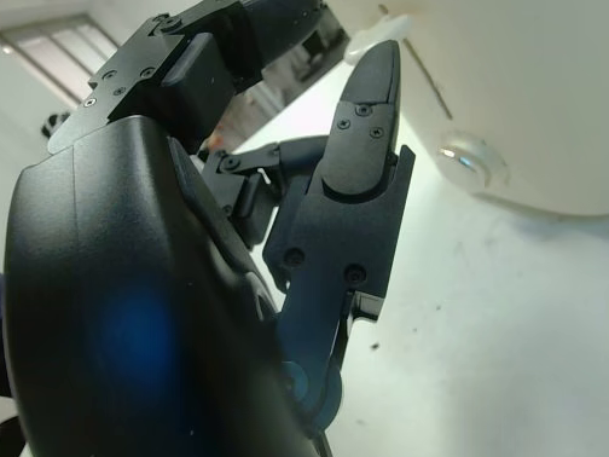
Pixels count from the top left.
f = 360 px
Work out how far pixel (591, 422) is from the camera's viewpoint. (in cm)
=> 13.0cm
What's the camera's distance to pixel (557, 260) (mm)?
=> 174mm
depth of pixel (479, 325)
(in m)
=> 0.177m
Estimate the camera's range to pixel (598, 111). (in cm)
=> 13.1cm
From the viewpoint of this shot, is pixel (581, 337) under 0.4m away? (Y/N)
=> Y
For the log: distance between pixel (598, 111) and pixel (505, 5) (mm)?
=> 52mm
